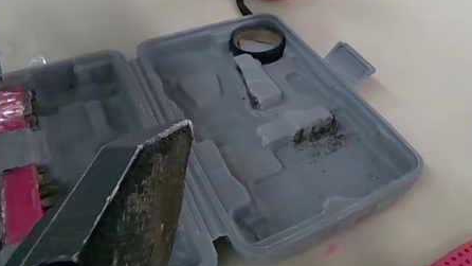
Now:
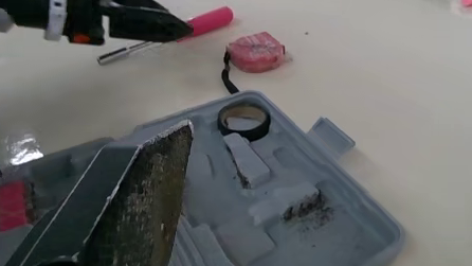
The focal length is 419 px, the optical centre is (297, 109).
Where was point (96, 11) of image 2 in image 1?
moved
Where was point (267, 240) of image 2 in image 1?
[274, 161]
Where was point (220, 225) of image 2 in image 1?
[226, 142]
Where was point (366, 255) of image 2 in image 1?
[380, 183]
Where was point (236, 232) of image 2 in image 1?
[242, 151]
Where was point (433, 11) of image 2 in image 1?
out of view
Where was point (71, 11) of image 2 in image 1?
moved
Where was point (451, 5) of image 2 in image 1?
out of view
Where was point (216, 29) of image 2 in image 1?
out of view
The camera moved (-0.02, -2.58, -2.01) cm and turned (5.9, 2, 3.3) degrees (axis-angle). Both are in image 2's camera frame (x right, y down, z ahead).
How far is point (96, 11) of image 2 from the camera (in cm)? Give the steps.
Match in image 1: it moved, so can't triangulate
Estimated depth: about 37.5 cm
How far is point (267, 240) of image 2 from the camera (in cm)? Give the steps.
Match in image 1: (274, 161)
Lens distortion: small
Corrected for the turn = (274, 161) rotated by (-5.9, -2, -3.3) degrees = (263, 207)
Disparity in y = 207 - 240 = -33 px
Pixels from centre = 207 - 109 = 98 px
Depth = (focal length * move down - pixels from centre * move ahead) / disparity = (419 * (-2.58) - 98 * (-2.01)) / (-33) = (-1081.02 - (-196.98)) / (-33) = -884.04 / (-33) = 26.8 cm
